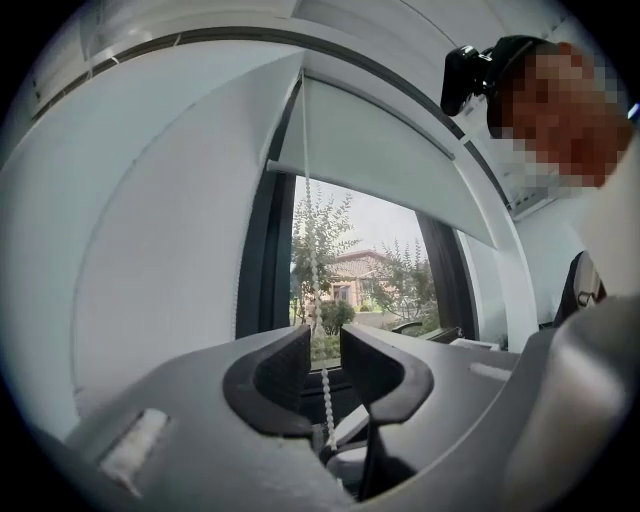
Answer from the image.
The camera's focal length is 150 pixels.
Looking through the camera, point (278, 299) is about 268 mm away.
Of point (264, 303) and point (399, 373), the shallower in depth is point (399, 373).
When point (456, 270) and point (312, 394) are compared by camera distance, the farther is point (456, 270).
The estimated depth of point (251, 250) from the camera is 244 mm.
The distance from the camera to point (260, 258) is 249 mm.
